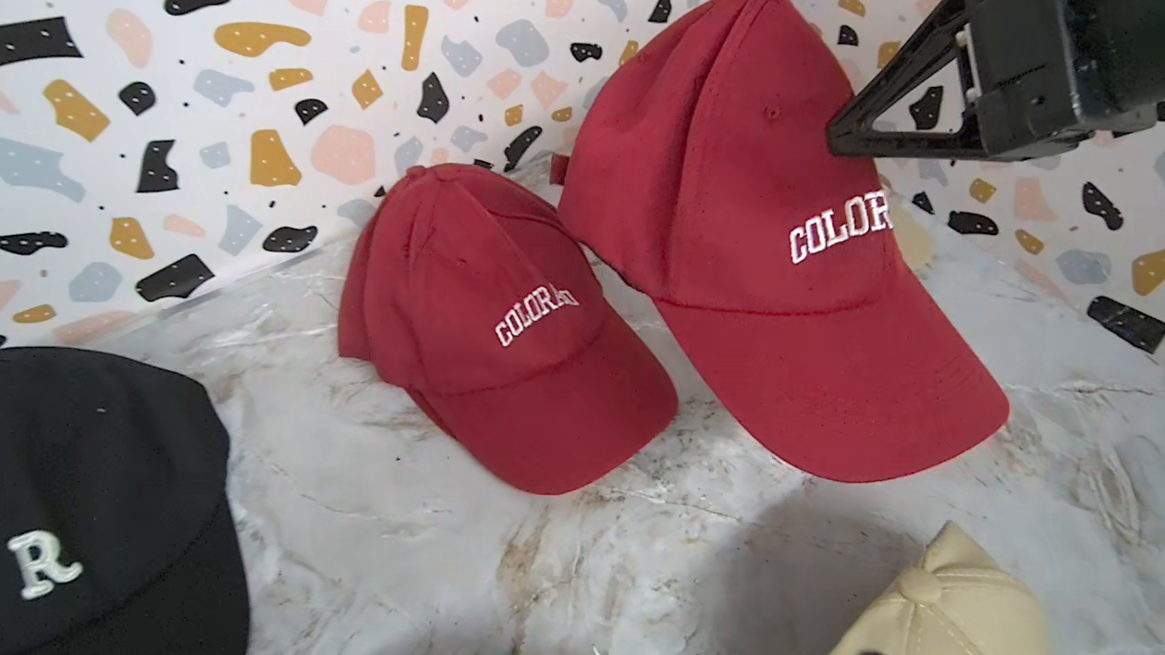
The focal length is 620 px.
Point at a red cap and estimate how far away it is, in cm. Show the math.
Pixel: (742, 226)
Edge pixels: (649, 44), (880, 480)
Size in the image = sqrt((880 - 649)^2 + (480 - 44)^2) = 493 px
True size ≈ 23.6 cm
Distance = focal length * true size / size in the image = 620 * 23.6 / 493 = 29.7 cm
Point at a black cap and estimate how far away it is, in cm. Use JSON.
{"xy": [34, 499], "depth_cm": 32.1}
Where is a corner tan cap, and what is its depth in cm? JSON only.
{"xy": [959, 623], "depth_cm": 25.6}
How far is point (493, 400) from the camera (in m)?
0.424
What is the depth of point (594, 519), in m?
0.400
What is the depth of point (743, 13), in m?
0.304
